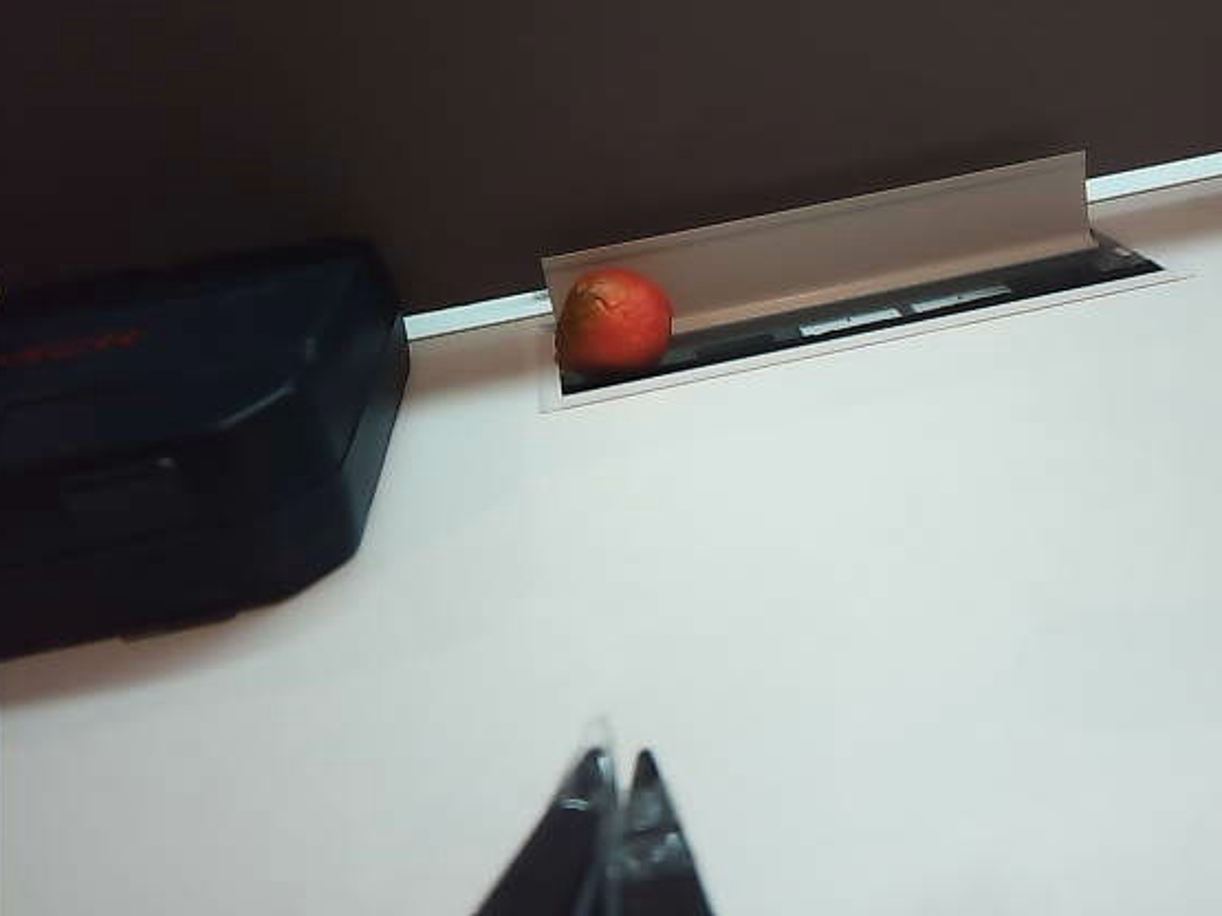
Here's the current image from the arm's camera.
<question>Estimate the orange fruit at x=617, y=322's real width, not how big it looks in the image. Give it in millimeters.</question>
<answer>68 mm</answer>
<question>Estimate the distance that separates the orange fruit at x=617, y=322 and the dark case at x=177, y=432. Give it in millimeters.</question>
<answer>247 mm</answer>
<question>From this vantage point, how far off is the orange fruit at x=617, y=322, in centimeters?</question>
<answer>58.0 cm</answer>
